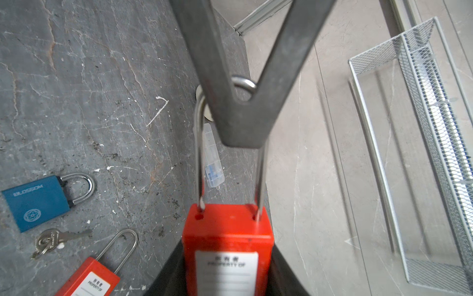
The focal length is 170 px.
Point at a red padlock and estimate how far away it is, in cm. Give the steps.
Position in the image: (92, 281)
Edge pixels: (88, 257), (117, 283)
Size in the image = √((117 − 88)² + (283 − 257)²) = 39 px
Physical size ≈ 4.1 cm
Distance = focal length × physical size ÷ size in the image = 170 × 4.1 ÷ 39 = 17.9 cm
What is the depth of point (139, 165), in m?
0.246
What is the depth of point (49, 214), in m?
0.158
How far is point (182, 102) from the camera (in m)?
0.337
